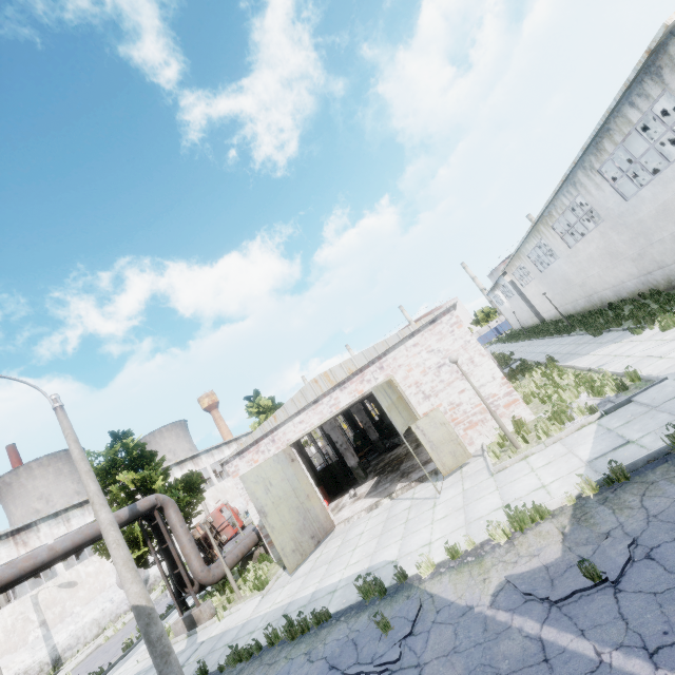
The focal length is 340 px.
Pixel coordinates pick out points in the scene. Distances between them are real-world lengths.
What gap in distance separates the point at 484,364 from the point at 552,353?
11.6 meters

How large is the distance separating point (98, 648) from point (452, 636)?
28.1m

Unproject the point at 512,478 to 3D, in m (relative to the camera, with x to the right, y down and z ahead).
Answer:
(4.59, 3.70, 8.88)

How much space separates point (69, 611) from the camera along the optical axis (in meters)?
24.7

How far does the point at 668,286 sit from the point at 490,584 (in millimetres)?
19876

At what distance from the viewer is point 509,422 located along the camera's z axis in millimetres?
12328

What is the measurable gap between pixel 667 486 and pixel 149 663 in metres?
17.4

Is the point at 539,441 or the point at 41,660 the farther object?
the point at 41,660

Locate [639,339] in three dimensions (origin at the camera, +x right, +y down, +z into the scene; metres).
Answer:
(11.78, 0.06, 13.16)

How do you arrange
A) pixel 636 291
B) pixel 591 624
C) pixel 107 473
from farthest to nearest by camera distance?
pixel 636 291, pixel 107 473, pixel 591 624

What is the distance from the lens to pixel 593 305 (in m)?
26.3

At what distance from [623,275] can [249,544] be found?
2597cm

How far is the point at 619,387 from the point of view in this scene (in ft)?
31.8

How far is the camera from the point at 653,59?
438 inches

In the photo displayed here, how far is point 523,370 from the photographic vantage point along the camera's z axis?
19.7m

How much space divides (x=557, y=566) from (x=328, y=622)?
5325 millimetres

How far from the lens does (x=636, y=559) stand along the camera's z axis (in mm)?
4531

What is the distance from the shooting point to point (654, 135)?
1000 inches

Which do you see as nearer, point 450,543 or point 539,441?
point 450,543

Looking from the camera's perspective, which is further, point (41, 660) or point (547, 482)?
point (41, 660)

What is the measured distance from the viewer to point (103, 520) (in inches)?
369

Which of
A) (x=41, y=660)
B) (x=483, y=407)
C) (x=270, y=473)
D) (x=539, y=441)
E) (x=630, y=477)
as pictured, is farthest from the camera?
(x=41, y=660)

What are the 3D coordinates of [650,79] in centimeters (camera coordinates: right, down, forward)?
(1077, -888, 1162)
